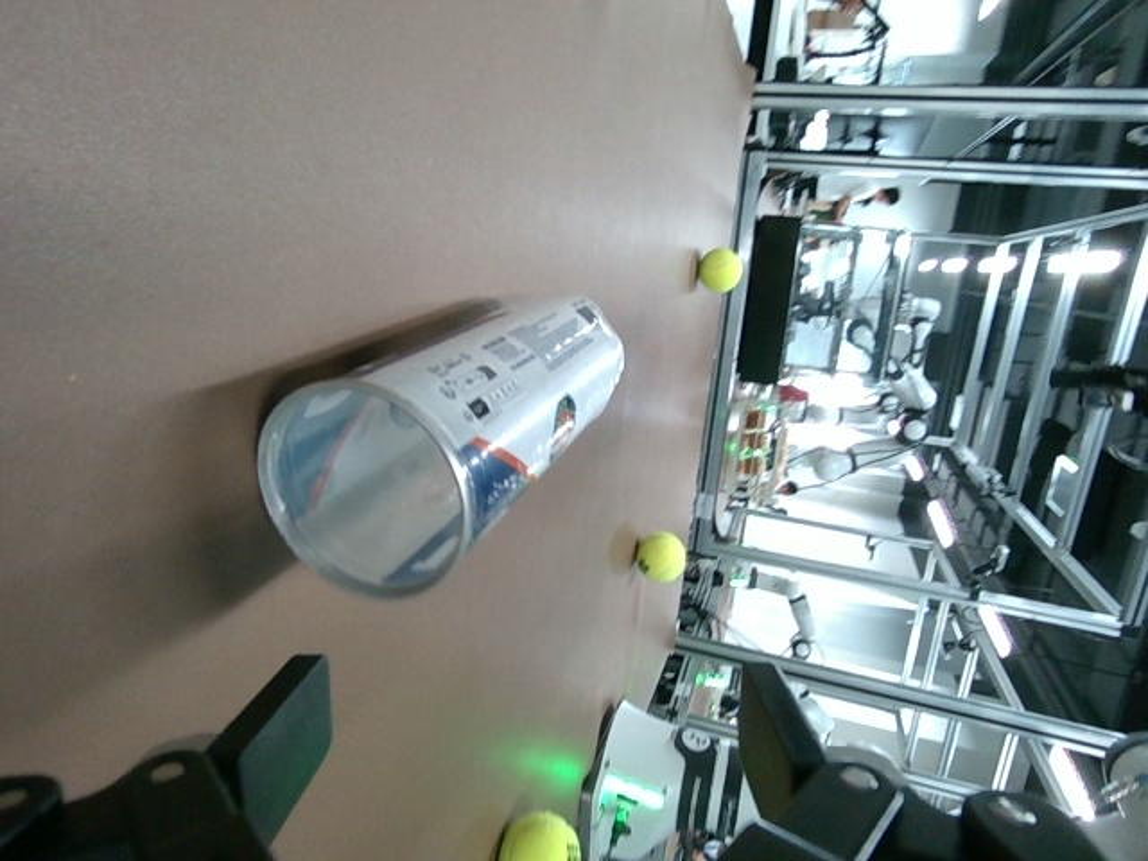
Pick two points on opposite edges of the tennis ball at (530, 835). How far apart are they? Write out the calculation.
True size ≈ 5.8 cm
Edges: (504, 835), (576, 835)
Size in the image = 576 − 504 = 72 px
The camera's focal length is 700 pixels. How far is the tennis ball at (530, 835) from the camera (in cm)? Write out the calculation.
Distance = focal length × true size / size in the image = 700 × 5.8 / 72 = 56.4 cm
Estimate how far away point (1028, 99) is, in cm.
114.3
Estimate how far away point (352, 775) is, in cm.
32.1
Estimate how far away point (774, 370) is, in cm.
204.0
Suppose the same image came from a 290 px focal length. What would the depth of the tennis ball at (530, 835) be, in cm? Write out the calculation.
Distance = focal length × true size / size in the image = 290 × 5.8 / 72 = 23.4 cm
